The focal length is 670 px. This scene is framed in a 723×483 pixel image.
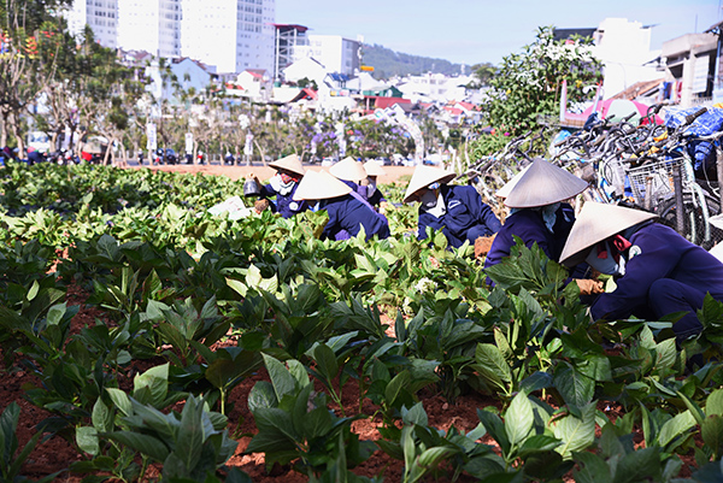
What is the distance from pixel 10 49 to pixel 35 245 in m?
25.7

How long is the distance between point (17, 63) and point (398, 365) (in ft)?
90.8

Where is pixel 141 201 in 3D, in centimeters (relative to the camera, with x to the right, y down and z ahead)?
(-304, -55, 930)

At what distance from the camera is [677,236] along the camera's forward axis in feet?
10.8

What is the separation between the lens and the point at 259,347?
7.51 feet

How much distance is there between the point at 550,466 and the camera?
5.67ft

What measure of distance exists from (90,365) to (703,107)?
6.35m

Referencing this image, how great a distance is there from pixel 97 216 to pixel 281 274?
12.3 ft

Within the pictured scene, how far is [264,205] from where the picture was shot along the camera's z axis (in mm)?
7523

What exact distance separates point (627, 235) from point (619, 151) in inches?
146

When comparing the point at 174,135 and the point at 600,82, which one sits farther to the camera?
the point at 174,135

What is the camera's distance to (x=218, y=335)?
255cm

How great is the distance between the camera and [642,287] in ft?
10.3

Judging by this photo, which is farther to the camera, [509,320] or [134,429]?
[509,320]

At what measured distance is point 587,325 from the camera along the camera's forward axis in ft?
8.46

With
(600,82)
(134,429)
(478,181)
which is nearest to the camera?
(134,429)

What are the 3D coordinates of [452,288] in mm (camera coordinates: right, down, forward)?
(484, 250, 3586)

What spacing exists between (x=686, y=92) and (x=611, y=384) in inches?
1503

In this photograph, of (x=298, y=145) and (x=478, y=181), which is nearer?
(x=478, y=181)

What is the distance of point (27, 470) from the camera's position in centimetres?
209

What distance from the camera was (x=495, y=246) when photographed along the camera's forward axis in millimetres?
4238

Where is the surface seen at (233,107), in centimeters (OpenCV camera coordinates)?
(-1022, -1065, 5362)

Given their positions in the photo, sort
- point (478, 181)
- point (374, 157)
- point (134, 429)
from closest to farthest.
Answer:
point (134, 429) → point (478, 181) → point (374, 157)
